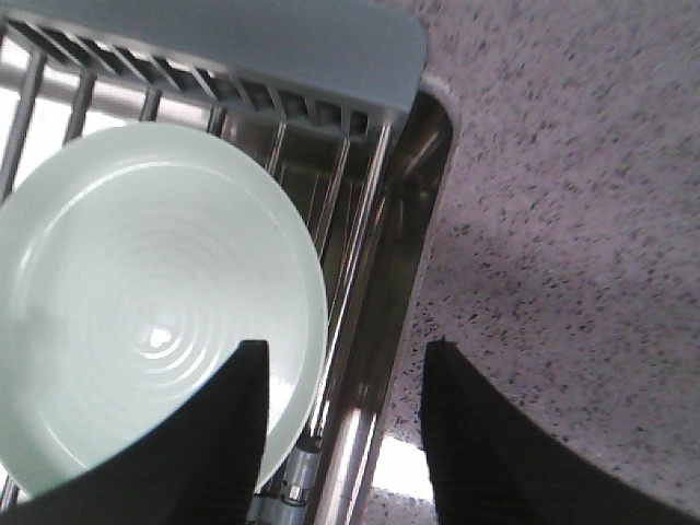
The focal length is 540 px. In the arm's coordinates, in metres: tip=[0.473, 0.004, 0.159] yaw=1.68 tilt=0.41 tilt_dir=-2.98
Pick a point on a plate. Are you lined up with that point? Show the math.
Plate: pixel (154, 248)
Going straight down, the gripper lands at: (350, 324)
Gap right in the image ≈ -0.095 m
Gap up in the image ≈ 0.033 m
Image right, in the arm's axes = (cos(yaw), sin(yaw)) = (cos(1.68), sin(1.68)) = (-0.109, 0.994)
Image up, in the arm's axes = (-sin(yaw), cos(yaw)) = (-0.994, -0.109)
Move = gap right × image right + gap up × image up = -0.095 × (-0.109, 0.994) + 0.033 × (-0.994, -0.109) = (-0.022, -0.098) m
New position = tip + move = (0.473, 0.004) + (-0.022, -0.098) = (0.451, -0.094) m
Distance to move = √((-0.022)² + (-0.098)²) = 0.100 m
Lined up (within 0.02 m)? 0.100 ≥ 0.02, so no
